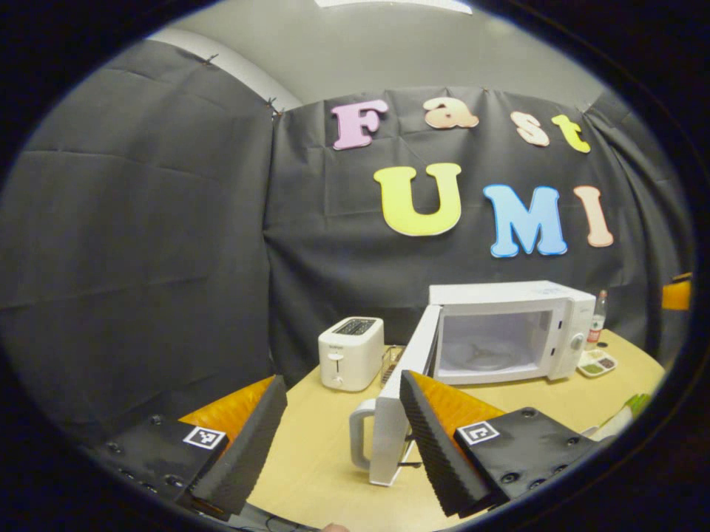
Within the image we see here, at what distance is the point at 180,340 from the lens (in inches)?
21.57

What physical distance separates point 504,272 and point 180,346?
3.803 ft

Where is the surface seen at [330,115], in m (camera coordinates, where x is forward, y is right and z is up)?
(1.007, -0.110, 0.903)

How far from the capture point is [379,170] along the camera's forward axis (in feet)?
3.00

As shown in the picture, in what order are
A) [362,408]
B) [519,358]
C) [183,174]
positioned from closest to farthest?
[362,408] < [519,358] < [183,174]

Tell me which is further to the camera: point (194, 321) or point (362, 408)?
point (194, 321)

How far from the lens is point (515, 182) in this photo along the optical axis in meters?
0.75

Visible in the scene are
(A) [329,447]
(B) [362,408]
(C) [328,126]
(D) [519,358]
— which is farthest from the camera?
(C) [328,126]

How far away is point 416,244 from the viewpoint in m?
0.85

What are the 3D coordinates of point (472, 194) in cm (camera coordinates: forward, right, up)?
(80.2, 45.9, 31.4)

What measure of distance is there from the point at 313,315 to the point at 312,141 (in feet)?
3.12

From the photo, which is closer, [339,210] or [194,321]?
[194,321]

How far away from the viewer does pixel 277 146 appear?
40.67 inches

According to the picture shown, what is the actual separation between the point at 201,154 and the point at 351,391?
3.369 ft

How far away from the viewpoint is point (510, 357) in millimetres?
498

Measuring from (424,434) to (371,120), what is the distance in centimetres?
125.0

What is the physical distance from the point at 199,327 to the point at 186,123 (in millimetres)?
847

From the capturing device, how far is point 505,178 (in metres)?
0.76

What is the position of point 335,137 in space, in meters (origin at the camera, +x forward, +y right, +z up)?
(0.996, -0.084, 0.712)

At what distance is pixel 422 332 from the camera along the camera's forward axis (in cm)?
34.3

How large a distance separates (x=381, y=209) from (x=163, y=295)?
0.83 metres

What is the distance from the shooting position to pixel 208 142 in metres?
0.67
